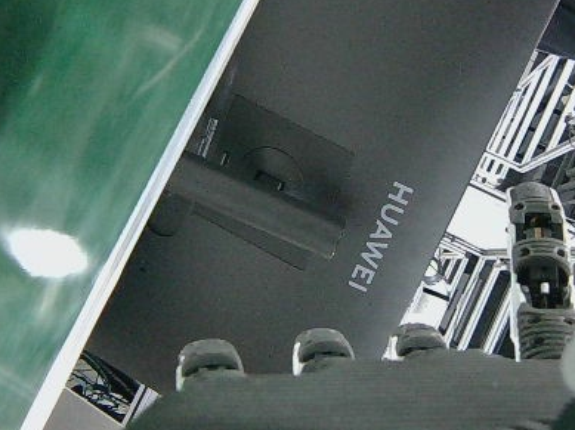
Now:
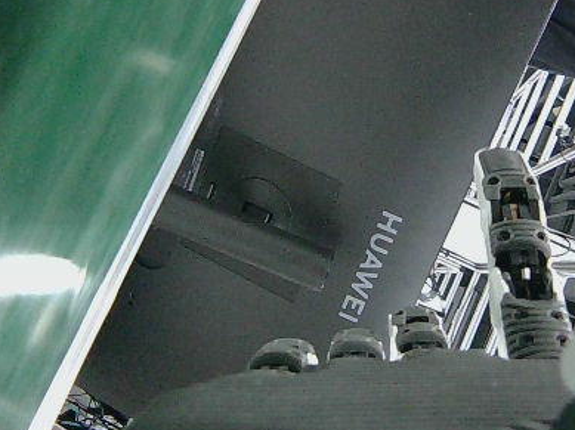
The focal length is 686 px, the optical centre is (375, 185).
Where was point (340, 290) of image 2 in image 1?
[350, 259]
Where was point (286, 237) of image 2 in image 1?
[297, 204]
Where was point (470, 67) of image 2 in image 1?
[484, 39]
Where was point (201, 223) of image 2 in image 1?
[215, 189]
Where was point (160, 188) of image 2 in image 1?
[183, 133]
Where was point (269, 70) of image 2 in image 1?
[283, 39]
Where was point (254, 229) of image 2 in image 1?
[267, 196]
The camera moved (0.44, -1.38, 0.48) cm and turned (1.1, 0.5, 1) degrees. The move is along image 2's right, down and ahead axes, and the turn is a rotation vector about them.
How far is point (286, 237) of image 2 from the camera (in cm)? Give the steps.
Match in image 1: (297, 204)
Lens distortion: small
Corrected for the turn = (297, 204) rotated by (-1.1, -0.5, -1) degrees = (291, 219)
Shift in y = 219 - 237 = -18 px
Pixels from centre = 219 - 185 = 34 px
Depth = (focal length * move down - pixels from centre * move ahead) / shift = (686 * (-1.38) - 34 * 0.48) / (-18) = (-946.68 - 16.32) / (-18) = -963 / (-18) = 53.5 cm
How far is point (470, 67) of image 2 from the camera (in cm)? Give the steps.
Match in image 1: (484, 39)
Lens distortion: small
Corrected for the turn = (484, 39) rotated by (-1.1, -0.5, -1) degrees = (475, 51)
Shift in y = 51 - 67 = -16 px
Pixels from centre = 51 - 185 = -134 px
Depth = (focal length * move down - pixels from centre * move ahead) / shift = (686 * (-1.38) - (-134) * 0.48) / (-16) = (-946.68 - (-64.32)) / (-16) = -882.36 / (-16) = 55.1 cm
